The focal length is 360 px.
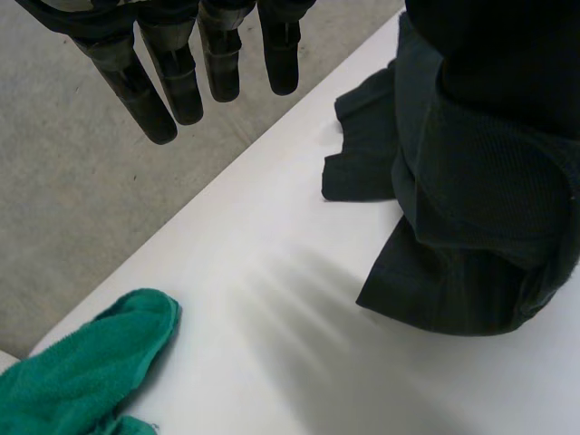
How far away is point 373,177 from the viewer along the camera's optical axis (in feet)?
1.225

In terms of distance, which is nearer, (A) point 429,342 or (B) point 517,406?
(B) point 517,406

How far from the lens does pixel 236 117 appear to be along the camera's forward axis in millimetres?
699

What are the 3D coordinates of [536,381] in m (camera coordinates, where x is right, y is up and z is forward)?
(0.127, -0.083, 0.183)

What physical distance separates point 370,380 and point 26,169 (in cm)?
59.8

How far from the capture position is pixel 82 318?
22.79 inches

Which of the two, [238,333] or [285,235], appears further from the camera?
[285,235]

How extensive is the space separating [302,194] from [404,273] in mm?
214

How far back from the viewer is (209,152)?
69.1 cm

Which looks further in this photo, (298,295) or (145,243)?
(145,243)

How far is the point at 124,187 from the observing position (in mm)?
630

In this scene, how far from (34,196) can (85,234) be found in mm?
97

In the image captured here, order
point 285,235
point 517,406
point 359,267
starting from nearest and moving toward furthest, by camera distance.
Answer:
point 517,406, point 359,267, point 285,235

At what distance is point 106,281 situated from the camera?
643 millimetres

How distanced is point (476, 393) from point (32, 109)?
66.1cm

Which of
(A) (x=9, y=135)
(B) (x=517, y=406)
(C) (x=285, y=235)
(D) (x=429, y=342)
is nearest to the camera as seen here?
(B) (x=517, y=406)

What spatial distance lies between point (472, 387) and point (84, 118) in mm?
634

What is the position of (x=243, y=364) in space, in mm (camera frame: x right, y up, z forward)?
(-40, -123, 301)

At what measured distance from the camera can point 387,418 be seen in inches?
8.22

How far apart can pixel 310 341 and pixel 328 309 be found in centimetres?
3.0

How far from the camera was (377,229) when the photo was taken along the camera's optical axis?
0.329 metres

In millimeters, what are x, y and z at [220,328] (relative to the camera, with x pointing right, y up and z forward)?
(-69, -106, 348)

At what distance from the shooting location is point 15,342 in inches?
23.84
